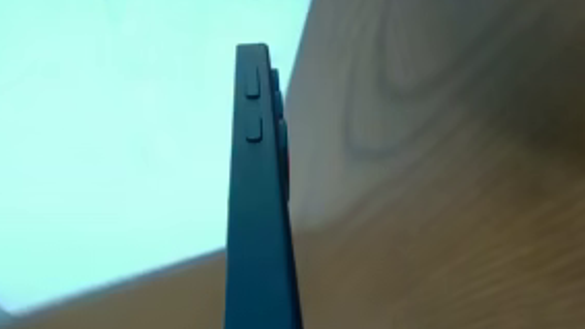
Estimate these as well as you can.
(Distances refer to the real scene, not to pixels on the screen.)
From the spot at (416,282) to the spot at (511,218) it is 13.5 cm.
The depth of the spot at (439,201) is 38.9 cm.
For the spot at (185,48) versus the spot at (511,218), the deeper object is the spot at (185,48).
Measured from the camera, the farther of the spot at (226,143) and the spot at (416,282) is the spot at (226,143).
Of the spot at (507,210) and the spot at (60,67), the one nearer the lens is the spot at (507,210).
The spot at (507,210) and the spot at (185,48) are 26.2 cm apart.
